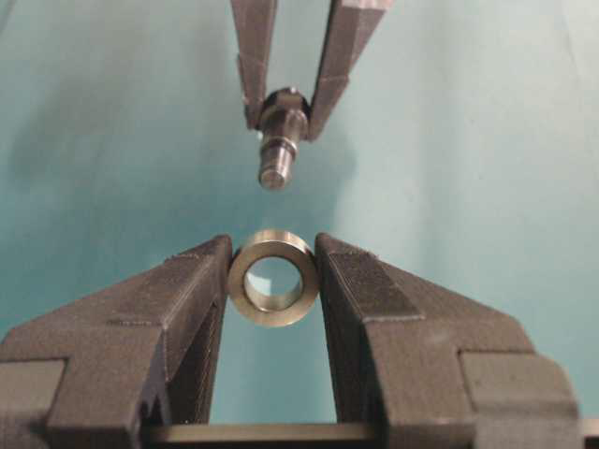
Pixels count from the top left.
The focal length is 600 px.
Q: Does point (244,210) appear closer to the camera than point (407,358) in this picture? True or false?
A: false
Q: Any idea how far point (309,43) is from the washer at (273,277) (m)? Reply in plain English.
A: That's roughly 0.124m.
Q: Along the optical axis, what's the offset from the washer at (273,277) to point (547,62) (m)? Reply in plain English.
A: That's about 0.070m.
Q: Please tell me the depth of point (309,43) as seen from the camera. I need it in m. Reply in plain English.
A: The depth is 0.306m.
Q: Measure the straight-line distance from point (547,62) to point (244,210). I need it in m. Reply in plain English.
A: They're about 0.197m apart.
Q: how far away is point (429,51) from point (206,177)
I need it in m. Reply in plain English.
A: Close to 0.144m.
Q: Depth to point (429,51), please. I need it in m. Reply in plain English.
A: The camera is 0.324m from point (429,51).
